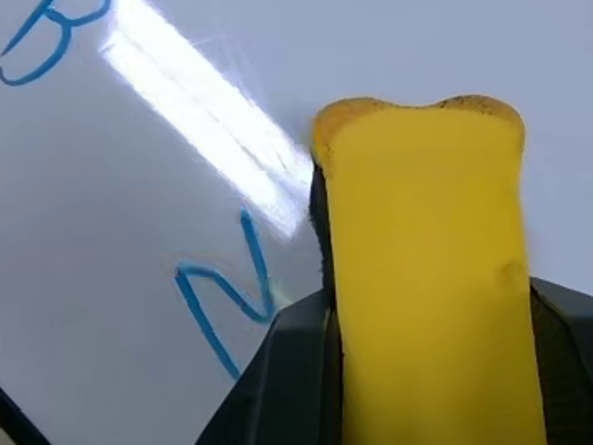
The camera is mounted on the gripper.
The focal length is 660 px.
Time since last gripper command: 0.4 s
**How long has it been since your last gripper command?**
It has been 0.4 s since my last gripper command.

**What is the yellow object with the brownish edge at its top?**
It looks like a whiteboard eraser or sponge with a flat yellow face.

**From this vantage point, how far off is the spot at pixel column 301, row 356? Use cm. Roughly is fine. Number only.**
8

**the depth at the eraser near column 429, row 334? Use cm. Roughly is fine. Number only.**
9

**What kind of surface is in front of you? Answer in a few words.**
A shiny whiteboard

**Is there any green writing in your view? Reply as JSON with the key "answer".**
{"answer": "no"}

